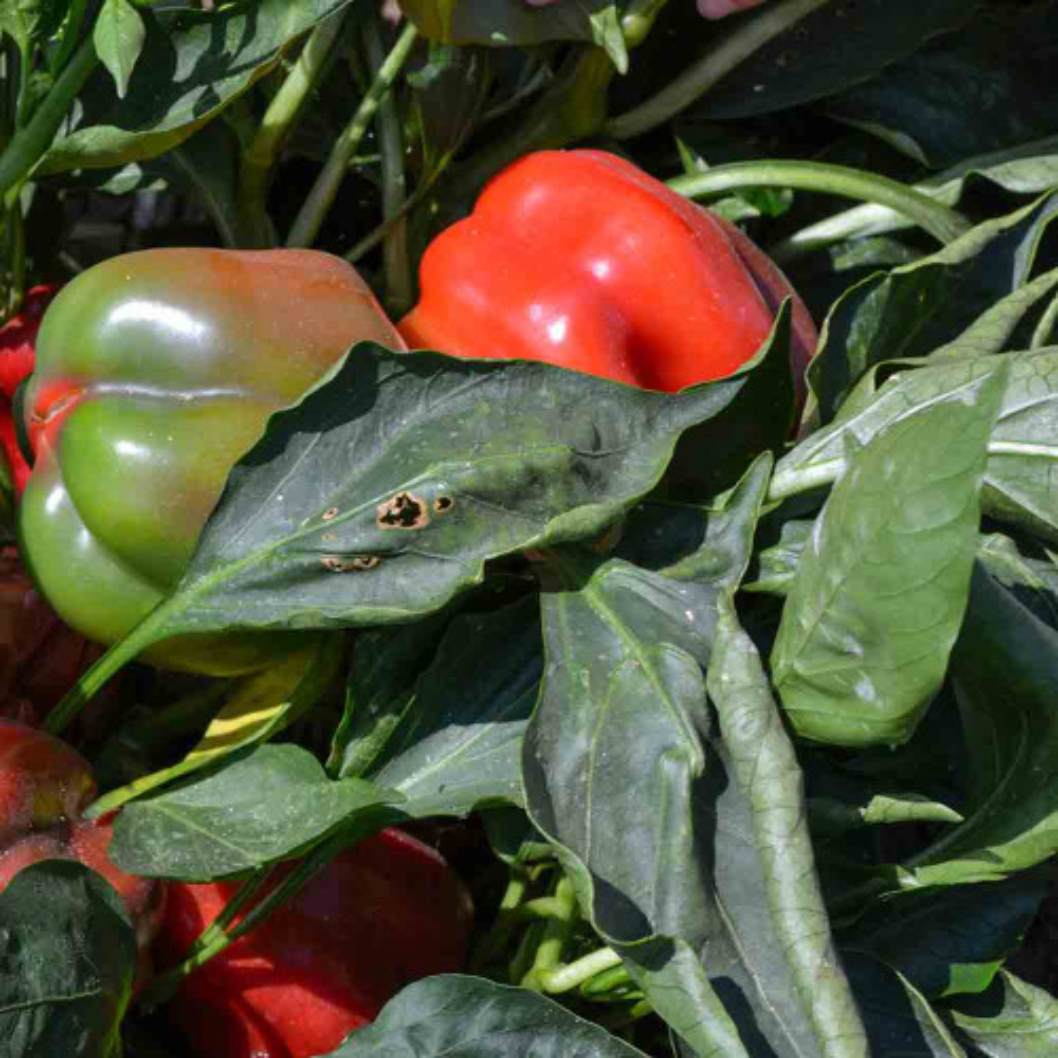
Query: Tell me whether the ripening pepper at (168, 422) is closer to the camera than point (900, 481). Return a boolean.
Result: False
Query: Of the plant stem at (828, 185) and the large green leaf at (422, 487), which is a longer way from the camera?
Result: Comparing how far the plant stem at (828, 185) and the large green leaf at (422, 487) are from the camera, the farther is the plant stem.
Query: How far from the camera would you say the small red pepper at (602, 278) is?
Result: The small red pepper at (602, 278) has a depth from the camera of 21.4 in.
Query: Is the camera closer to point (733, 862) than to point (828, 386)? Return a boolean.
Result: True
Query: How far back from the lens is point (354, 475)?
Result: Point (354, 475) has a depth from the camera of 19.4 in.
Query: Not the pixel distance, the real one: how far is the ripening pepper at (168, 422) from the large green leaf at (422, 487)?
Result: The ripening pepper at (168, 422) and the large green leaf at (422, 487) sit about 2.3 in from each other.
